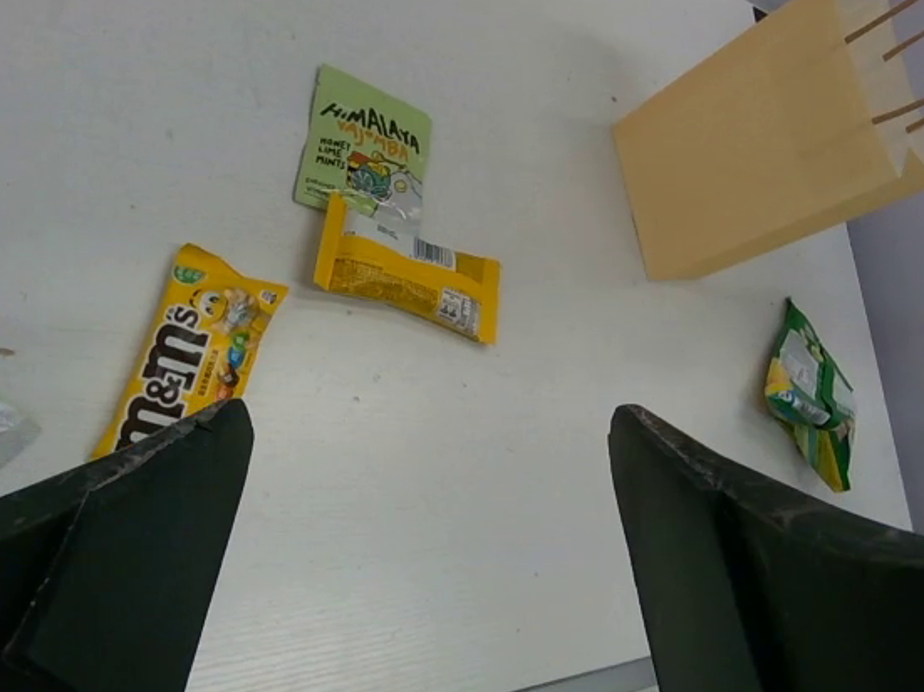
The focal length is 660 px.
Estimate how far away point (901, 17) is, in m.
0.820
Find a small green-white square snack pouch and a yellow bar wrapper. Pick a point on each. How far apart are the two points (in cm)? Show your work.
Small green-white square snack pouch: pixel (807, 391), depth ≈ 61.6 cm
Yellow bar wrapper: pixel (197, 361), depth ≈ 34.9 cm
Difference in the image plane ≈ 47.2 cm
Depth difference = 61.6 - 34.9 = 26.7 cm
Straight-line distance = √(difference in the image plane² + depth difference²) = √(47.2² + 26.7²) = 54.2 cm
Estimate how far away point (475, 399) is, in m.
0.460
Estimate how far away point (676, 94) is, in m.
0.529
